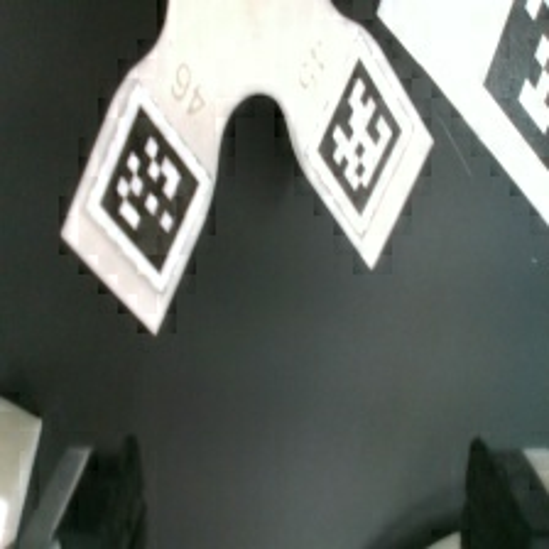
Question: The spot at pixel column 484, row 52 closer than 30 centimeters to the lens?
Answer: Yes

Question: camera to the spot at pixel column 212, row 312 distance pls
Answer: ~16.5 centimeters

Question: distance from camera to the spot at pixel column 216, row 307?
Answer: ~16.5 centimeters

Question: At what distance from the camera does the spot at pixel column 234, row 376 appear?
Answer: ~17.2 centimeters

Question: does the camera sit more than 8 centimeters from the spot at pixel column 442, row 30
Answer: Yes

